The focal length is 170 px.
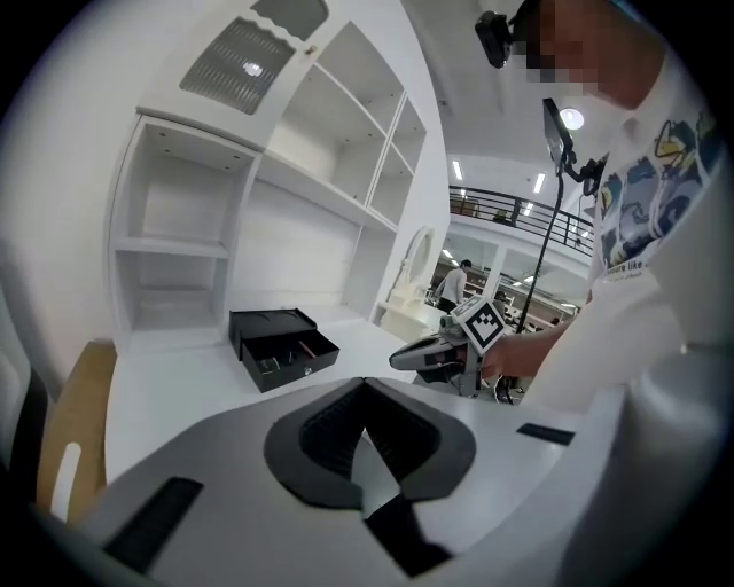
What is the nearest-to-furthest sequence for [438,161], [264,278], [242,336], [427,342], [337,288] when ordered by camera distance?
[427,342] → [242,336] → [264,278] → [337,288] → [438,161]

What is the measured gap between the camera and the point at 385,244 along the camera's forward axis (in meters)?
0.898

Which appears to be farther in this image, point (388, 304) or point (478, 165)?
point (478, 165)

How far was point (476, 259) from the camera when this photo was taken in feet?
13.929

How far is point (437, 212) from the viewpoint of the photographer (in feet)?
5.990

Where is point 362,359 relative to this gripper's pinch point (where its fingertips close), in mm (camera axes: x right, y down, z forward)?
(-11, 172, 471)

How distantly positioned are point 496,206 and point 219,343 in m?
5.347

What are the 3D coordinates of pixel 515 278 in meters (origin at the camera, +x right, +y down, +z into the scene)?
(4.177, -0.466, 3.866)

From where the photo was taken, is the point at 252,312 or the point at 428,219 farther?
the point at 428,219

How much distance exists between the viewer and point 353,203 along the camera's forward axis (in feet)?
1.860

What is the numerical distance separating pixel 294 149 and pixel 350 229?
484mm

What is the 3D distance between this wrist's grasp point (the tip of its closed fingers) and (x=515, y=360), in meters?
0.265

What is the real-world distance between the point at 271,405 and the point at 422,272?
2040 millimetres

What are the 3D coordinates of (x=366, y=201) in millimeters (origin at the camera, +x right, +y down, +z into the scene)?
(10, -358, 613)

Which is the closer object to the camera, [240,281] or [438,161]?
[240,281]

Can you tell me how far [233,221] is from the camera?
33.7 centimetres

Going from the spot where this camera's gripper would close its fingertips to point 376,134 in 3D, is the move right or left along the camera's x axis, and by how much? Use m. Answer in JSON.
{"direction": "right", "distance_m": 0.043}

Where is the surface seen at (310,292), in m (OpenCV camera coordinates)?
(-0.274, -0.010, 0.865)

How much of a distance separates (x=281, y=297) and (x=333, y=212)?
47.2 cm

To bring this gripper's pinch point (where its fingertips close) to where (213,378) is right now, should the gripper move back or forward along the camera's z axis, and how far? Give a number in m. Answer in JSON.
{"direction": "forward", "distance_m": 0.176}

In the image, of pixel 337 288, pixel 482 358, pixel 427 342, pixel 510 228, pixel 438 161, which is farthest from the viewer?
pixel 510 228

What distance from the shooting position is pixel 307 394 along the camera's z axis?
3.12 inches

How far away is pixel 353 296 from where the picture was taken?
1022 millimetres

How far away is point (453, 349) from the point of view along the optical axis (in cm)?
24.7

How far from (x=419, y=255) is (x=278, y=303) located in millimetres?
1543

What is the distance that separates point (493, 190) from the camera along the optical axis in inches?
131.90

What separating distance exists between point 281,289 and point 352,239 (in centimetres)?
47.8
